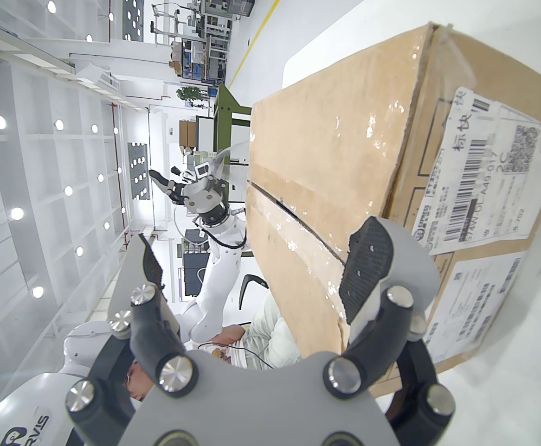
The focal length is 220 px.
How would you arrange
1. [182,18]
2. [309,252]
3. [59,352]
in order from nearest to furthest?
[309,252]
[59,352]
[182,18]

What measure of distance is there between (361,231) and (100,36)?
7.945m

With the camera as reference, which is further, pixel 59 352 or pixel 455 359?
pixel 59 352

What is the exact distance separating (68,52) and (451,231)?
728.5 centimetres

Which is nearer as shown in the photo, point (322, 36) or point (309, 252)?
point (309, 252)

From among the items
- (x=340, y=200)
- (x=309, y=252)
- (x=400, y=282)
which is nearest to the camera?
(x=400, y=282)

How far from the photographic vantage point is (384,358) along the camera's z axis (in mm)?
58

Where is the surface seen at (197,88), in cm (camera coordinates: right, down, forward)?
(-186.8, -338.1, 545.6)

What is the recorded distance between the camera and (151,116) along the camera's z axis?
19.875ft

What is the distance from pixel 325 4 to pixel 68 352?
227.5cm

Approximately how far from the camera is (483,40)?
0.176 meters

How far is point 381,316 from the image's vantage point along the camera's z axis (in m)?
0.066

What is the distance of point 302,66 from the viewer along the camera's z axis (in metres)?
0.512

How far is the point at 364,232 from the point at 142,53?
7.225m

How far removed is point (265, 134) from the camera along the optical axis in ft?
0.902

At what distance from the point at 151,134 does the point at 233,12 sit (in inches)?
153.26

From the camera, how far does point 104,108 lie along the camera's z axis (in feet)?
19.540

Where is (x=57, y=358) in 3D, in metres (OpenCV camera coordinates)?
(-4.131, 2.628, 3.942)

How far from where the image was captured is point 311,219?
0.534 ft

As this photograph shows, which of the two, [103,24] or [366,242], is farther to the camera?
[103,24]

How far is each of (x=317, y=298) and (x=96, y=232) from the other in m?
7.177

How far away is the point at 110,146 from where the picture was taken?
615.2cm

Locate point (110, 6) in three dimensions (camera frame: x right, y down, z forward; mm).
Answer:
(-3878, -5241, 4789)
